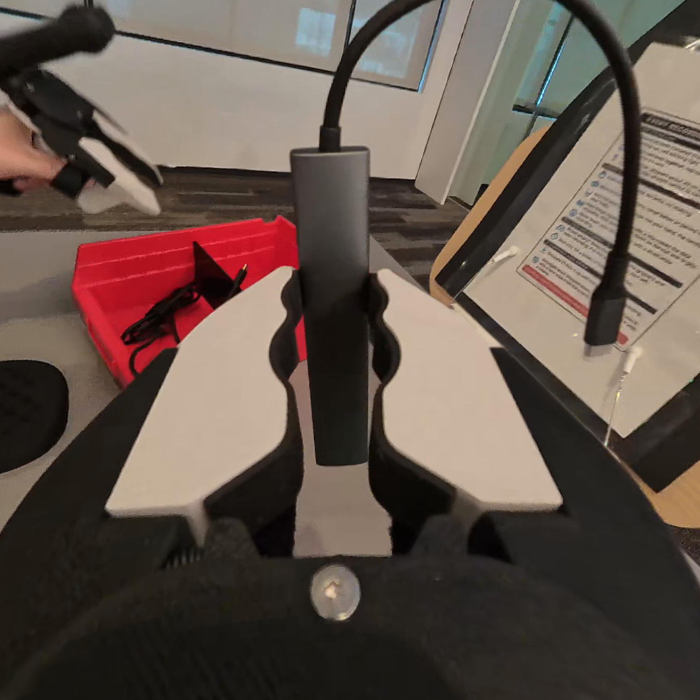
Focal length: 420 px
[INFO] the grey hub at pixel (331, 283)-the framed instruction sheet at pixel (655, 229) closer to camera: grey hub
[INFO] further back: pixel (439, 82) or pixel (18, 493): pixel (439, 82)
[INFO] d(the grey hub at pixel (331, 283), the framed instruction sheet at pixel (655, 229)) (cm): 35.1
